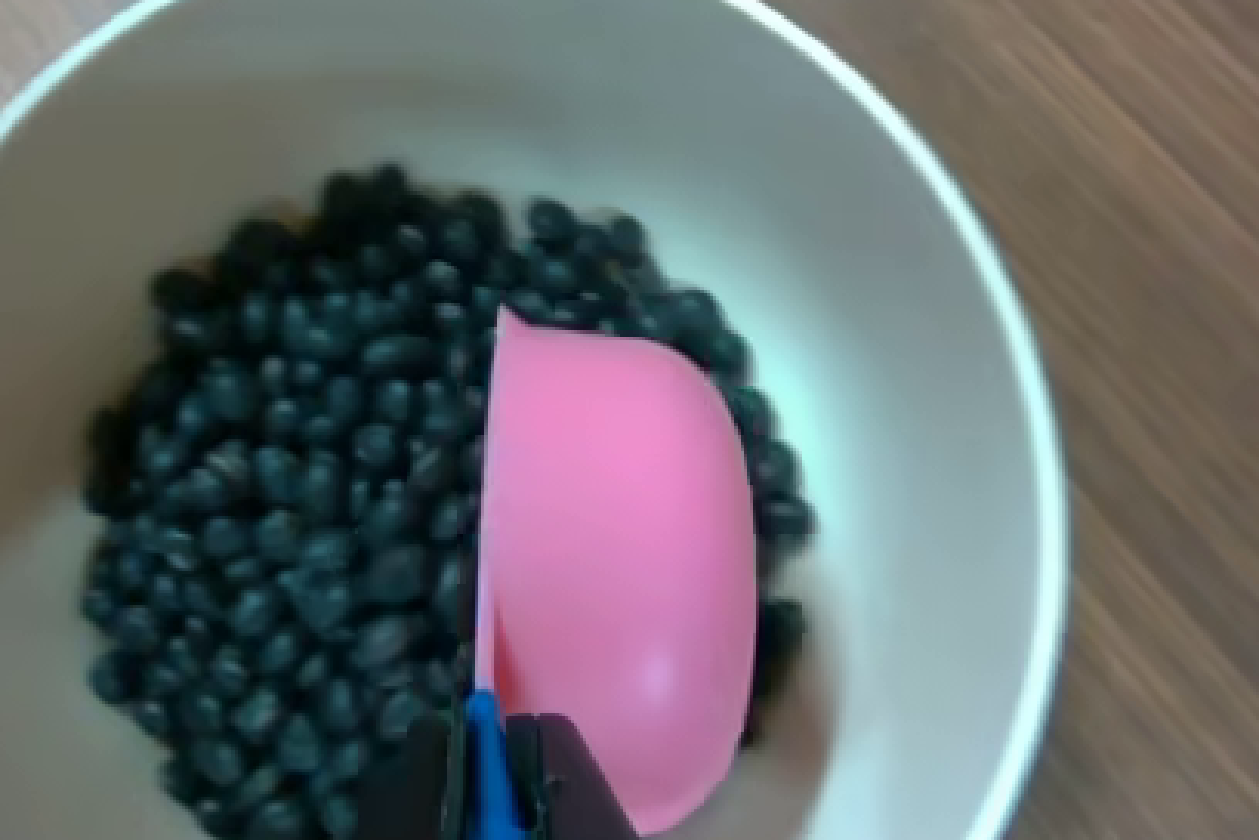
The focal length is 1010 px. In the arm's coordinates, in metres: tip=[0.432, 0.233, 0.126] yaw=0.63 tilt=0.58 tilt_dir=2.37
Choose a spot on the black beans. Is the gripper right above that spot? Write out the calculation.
Black beans: at (276, 585)
Going straight down, the gripper lands at: (566, 635)
Error right in the image: about -0.049 m
Error up in the image: about 0.013 m
Image right, in the arm's axes = (cos(yaw), sin(yaw)) = (cos(0.63), sin(0.63)) = (0.808, 0.589)
Image up, in the arm's axes = (-sin(yaw), cos(yaw)) = (-0.589, 0.808)
Move = error right * image right + error up * image up = -0.049 * (0.808, 0.589) + 0.013 * (-0.589, 0.808) = (-0.047, -0.018) m
Target = tip + move = (0.432, 0.233) + (-0.047, -0.018) = (0.385, 0.215) m
Distance to move = sqrt((-0.047)^2 + (-0.018)^2) = 0.050 m
Lined up (within 0.02 m)? 0.050 >= 0.02, so no
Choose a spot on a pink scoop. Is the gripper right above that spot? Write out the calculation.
Pink scoop: at (618, 585)
Going straight down, the gripper lands at: (566, 635)
Error right in the image: about 0.012 m
Error up in the image: about 0.016 m
Image right, in the arm's axes = (cos(yaw), sin(yaw)) = (cos(0.63), sin(0.63)) = (0.808, 0.589)
Image up, in the arm's axes = (-sin(yaw), cos(yaw)) = (-0.589, 0.808)
Move = error right * image right + error up * image up = 0.012 * (0.808, 0.589) + 0.016 * (-0.589, 0.808) = (0.000, 0.020) m
Target = tip + move = (0.432, 0.233) + (0.000, 0.020) = (0.432, 0.253) m
Distance to move = sqrt(0.000^2 + 0.020^2) = 0.02000 m
Lined up (within 0.02 m)? 0.02000 >= 0.02, so no
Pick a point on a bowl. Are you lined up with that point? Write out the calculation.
Bowl: at (924, 430)
Going straight down, the gripper lands at: (566, 635)
Error right in the image: about 0.057 m
Error up in the image: about 0.037 m
Image right, in the arm's axes = (cos(yaw), sin(yaw)) = (cos(0.63), sin(0.63)) = (0.808, 0.589)
Image up, in the arm's axes = (-sin(yaw), cos(yaw)) = (-0.589, 0.808)
Move = error right * image right + error up * image up = 0.057 * (0.808, 0.589) + 0.037 * (-0.589, 0.808) = (0.024, 0.063) m
Target = tip + move = (0.432, 0.233) + (0.024, 0.063) = (0.456, 0.296) m
Distance to move = sqrt(0.024^2 + 0.063^2) = 0.067 m
Lined up (within 0.02 m)? 0.067 >= 0.02, so no
